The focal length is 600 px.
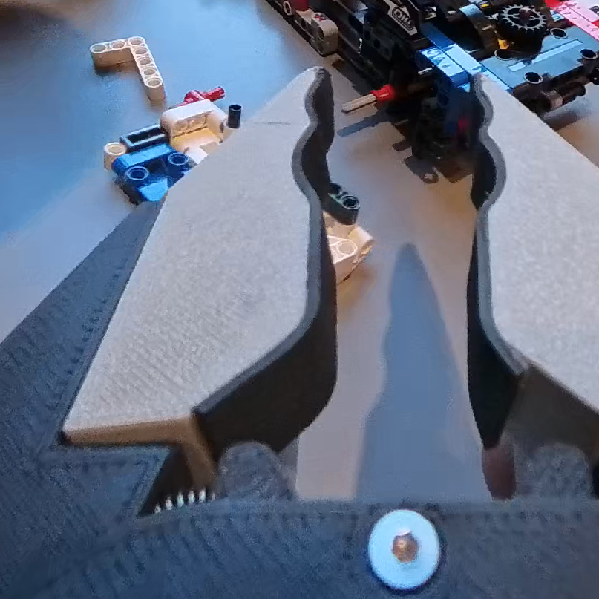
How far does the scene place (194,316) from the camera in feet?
0.268

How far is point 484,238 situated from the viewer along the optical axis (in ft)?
0.284

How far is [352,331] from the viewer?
0.202 m

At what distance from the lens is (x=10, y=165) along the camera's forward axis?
242 mm

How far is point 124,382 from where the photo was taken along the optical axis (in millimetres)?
76

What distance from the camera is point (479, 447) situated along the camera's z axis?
182mm

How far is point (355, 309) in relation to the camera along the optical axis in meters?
0.207

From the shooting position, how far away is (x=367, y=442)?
0.185m
